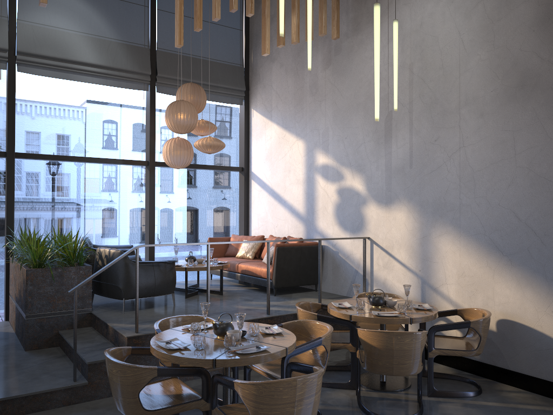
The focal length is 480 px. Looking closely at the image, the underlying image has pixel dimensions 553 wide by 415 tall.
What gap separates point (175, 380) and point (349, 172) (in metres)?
4.01

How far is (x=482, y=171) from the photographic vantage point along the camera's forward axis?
5040mm

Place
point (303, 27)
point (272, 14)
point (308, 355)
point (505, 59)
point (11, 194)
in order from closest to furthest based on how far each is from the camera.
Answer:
point (308, 355) → point (505, 59) → point (11, 194) → point (303, 27) → point (272, 14)

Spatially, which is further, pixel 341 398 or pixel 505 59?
pixel 505 59

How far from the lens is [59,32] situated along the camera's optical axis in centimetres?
719

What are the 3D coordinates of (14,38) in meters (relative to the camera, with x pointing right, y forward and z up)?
(-3.74, 6.85, 2.41)

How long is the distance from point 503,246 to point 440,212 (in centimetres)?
83

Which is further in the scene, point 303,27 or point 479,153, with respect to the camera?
point 303,27

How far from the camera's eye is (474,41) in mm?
5129

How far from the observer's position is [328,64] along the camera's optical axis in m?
7.13

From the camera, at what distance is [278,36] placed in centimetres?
613

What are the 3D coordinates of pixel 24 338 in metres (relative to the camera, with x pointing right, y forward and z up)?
(-2.82, 5.36, -1.46)

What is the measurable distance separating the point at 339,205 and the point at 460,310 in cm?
246

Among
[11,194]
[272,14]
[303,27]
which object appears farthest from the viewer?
[272,14]

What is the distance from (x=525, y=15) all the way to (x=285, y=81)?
4.06 m

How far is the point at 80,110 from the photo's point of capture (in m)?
23.5

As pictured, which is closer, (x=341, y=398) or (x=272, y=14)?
(x=341, y=398)

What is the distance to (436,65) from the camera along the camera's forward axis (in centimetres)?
554

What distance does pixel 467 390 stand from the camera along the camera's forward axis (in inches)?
182

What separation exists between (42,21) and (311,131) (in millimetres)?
4315

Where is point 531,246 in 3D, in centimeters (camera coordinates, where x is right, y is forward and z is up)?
(245, 460, -37)

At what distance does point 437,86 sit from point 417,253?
1.96m

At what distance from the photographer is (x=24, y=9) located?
22.8 ft
